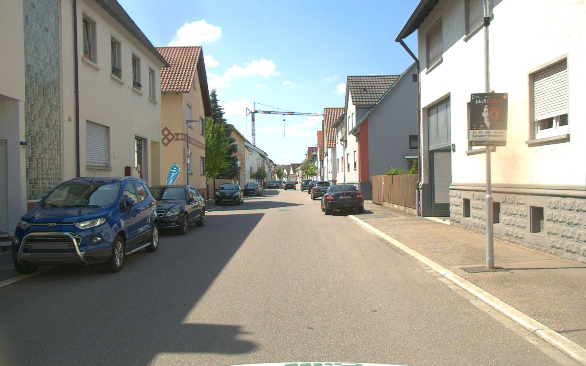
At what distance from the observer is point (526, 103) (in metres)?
10.5

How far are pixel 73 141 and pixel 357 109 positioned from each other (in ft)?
85.3

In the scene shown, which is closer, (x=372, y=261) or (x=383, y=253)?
(x=372, y=261)

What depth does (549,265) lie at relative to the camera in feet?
26.8

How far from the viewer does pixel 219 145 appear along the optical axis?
43.6m

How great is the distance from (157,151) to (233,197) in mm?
9668

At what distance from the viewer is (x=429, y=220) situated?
1753 centimetres

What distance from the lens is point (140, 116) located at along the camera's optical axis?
67.5 feet

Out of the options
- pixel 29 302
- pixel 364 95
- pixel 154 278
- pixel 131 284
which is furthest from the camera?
pixel 364 95

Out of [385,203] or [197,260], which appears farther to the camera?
[385,203]

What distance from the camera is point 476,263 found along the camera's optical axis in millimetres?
8612

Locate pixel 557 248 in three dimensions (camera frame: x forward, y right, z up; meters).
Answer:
(9.23, 4.86, -1.22)

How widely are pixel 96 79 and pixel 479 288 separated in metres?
13.5

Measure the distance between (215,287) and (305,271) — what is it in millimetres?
1821

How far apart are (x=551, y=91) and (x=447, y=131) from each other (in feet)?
23.1

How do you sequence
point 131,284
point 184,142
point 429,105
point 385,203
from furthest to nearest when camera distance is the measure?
point 184,142 → point 385,203 → point 429,105 → point 131,284

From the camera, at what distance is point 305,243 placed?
12.2 m

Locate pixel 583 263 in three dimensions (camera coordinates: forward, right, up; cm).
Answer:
(810, 469, -130)

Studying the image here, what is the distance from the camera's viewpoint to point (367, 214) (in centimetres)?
2141

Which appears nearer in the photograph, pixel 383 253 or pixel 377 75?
pixel 383 253

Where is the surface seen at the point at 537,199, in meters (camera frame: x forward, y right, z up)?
(9.91, 4.82, -0.38)

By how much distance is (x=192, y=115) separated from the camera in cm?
3224

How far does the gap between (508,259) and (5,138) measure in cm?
1108
